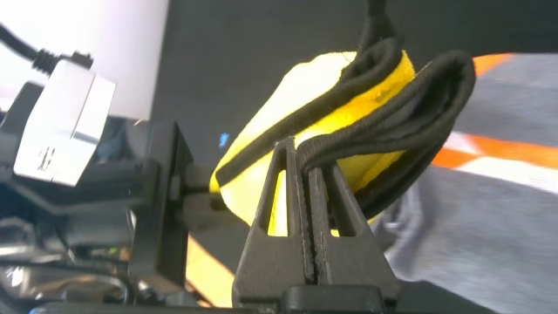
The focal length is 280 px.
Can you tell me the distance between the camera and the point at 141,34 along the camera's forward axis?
748 mm

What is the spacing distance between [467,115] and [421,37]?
106mm

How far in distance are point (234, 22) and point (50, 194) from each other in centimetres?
49.3

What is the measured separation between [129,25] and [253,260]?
2.755 ft

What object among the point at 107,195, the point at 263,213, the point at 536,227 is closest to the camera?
the point at 263,213

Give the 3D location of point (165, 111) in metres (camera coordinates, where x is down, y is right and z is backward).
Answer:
(-0.125, -0.286, -0.722)

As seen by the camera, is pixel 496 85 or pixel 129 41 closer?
pixel 496 85

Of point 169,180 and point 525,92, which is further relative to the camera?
point 525,92

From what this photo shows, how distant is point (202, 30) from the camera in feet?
2.087

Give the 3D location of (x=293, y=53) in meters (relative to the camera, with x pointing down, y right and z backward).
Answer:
(-0.167, 0.026, -0.443)

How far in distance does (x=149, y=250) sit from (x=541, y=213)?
0.986ft

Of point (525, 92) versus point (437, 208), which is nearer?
point (525, 92)

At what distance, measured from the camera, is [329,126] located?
0.128 meters

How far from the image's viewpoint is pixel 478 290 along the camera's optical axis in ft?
0.846

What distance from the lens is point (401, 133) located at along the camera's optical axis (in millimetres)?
110

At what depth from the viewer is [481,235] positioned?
0.258 m

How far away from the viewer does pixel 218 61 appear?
58.4 centimetres

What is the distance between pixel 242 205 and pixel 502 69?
26.4 cm

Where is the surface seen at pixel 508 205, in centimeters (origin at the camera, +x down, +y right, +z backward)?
(4.0, 20.4, -24.6)

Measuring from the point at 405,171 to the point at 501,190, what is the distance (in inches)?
7.66

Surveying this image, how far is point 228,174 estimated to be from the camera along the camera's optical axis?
0.535ft

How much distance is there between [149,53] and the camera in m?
0.768

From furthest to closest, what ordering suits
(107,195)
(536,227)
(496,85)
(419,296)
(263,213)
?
(419,296) → (496,85) → (536,227) → (107,195) → (263,213)
